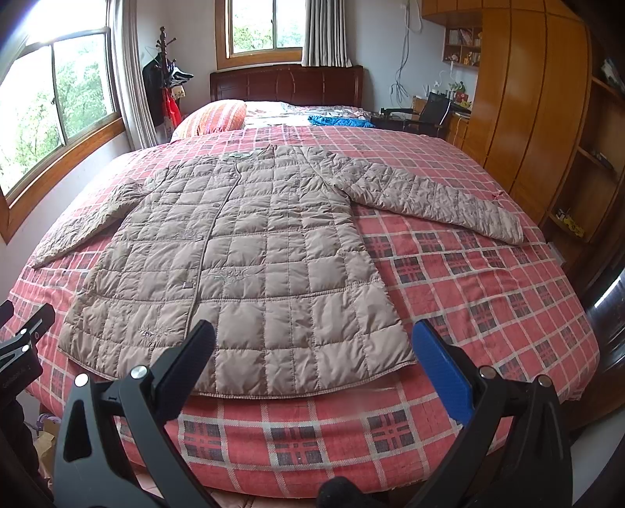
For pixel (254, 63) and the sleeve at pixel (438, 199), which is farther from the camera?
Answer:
Pixel (254, 63)
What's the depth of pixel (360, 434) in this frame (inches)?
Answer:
6.8 inches
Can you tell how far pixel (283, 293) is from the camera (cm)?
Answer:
26.8 centimeters
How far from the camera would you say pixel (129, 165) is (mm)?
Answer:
663 millimeters
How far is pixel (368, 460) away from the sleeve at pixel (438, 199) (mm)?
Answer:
457 millimeters
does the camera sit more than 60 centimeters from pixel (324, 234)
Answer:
No
